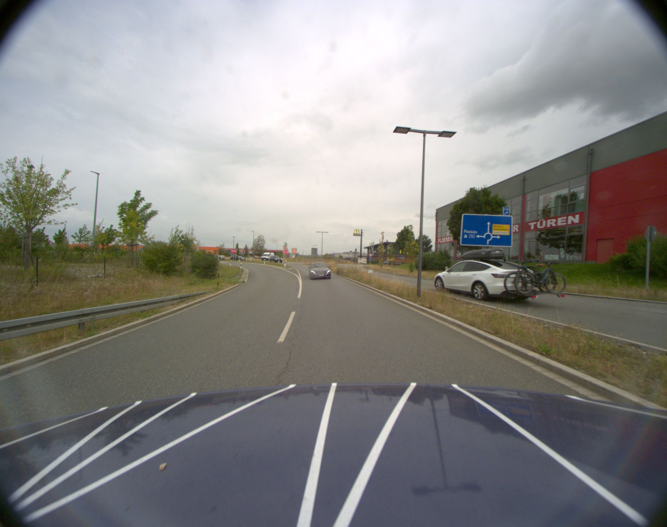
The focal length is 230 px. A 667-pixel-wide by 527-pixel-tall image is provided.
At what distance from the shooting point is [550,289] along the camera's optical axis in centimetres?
678

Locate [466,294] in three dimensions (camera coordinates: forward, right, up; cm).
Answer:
(987, 554, -118)

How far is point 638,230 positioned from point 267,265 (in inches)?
1732

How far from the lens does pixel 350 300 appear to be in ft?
32.9

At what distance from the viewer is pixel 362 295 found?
11.1 metres

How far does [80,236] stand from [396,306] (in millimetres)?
62315

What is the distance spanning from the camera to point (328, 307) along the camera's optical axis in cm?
864

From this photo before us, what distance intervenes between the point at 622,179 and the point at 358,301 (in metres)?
25.5

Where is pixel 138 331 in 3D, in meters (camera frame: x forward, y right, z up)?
(6.07, -5.10, -1.70)

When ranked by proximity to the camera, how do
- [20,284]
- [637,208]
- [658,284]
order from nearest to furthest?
1. [20,284]
2. [658,284]
3. [637,208]

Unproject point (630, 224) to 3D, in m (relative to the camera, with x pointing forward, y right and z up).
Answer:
(18.36, 23.15, 3.30)

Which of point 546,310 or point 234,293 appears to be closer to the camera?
point 546,310

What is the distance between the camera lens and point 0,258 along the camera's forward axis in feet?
43.1

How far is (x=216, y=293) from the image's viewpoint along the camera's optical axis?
40.5ft

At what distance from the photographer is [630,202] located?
1839cm

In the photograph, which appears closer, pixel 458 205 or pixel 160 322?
pixel 160 322

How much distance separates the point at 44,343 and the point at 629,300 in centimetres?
1809

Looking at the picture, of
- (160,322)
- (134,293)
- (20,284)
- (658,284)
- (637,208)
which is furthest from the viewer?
(637,208)

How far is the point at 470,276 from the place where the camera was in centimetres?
970

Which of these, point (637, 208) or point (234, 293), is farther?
point (637, 208)

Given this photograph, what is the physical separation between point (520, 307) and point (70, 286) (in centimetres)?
1722

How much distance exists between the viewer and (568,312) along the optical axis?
24.1 feet

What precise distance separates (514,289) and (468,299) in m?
2.91
